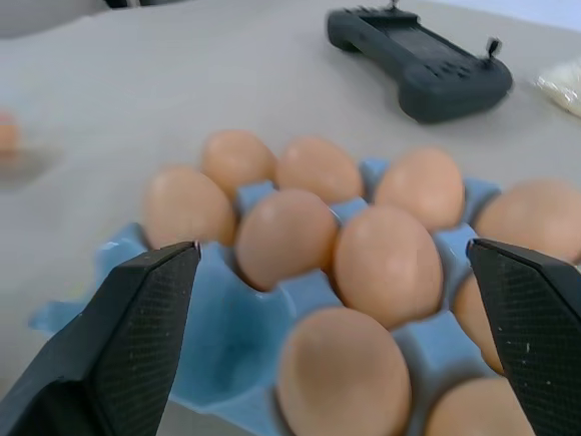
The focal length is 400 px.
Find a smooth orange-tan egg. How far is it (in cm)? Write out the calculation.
Location: (422, 183)
Endpoints: (389, 168), (463, 204)
Span in the image = sqrt((463 - 389)^2 + (204 - 168)^2) = 82 px
Actual span ≈ 3.9 cm
Depth = focal length * actual span / span in the image = 400 * 3.9 / 82 = 19.0 cm
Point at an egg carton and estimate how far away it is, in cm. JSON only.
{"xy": [238, 326], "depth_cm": 14.9}
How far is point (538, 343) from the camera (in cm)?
7.2
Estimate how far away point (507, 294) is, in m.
0.08
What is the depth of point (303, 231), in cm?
15.3
